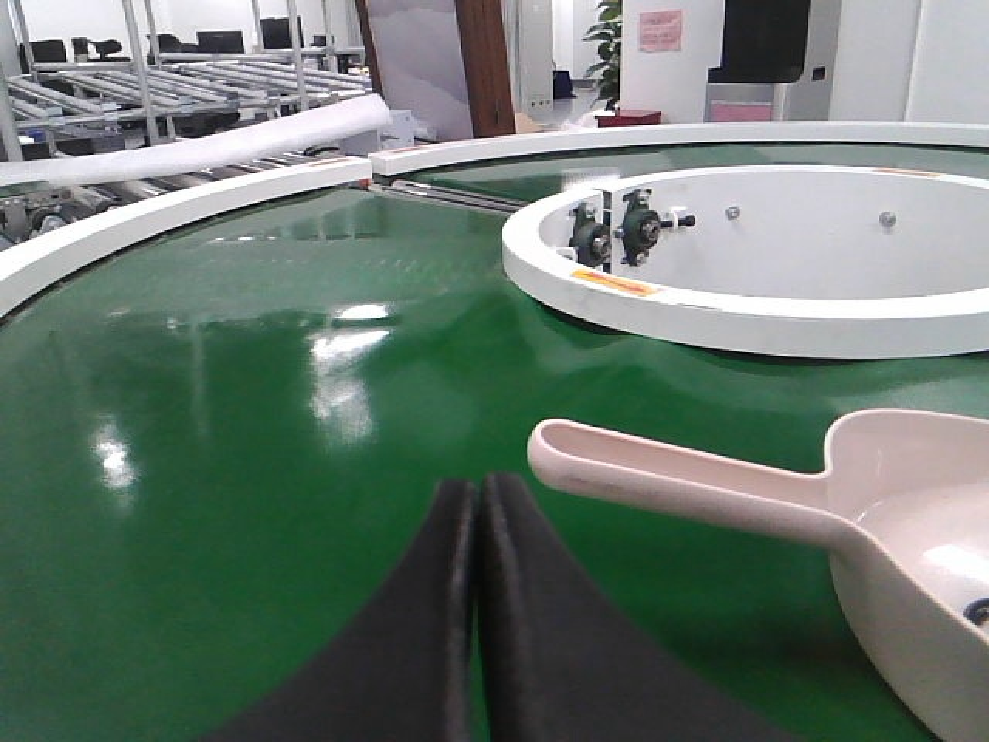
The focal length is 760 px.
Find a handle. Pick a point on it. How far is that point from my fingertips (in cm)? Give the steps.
Where the fingertips would meet: pixel (476, 527), depth: about 12.0 cm
Handle: pixel (581, 459), depth: about 27.9 cm
Forward = object depth - fingertip depth = 27.9 - 12.0 = 15.9 cm
Right of the fingertips: about 3.9 cm
Down from the fingertips: about 1.5 cm
Distance = sqrt(forward^2 + right^2 + down^2) = sqrt(15.9^2 + 3.9^2 + 1.5^2) = 16.4 cm
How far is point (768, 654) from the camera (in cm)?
31.0
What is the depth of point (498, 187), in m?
1.272
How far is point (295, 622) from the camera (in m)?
0.341
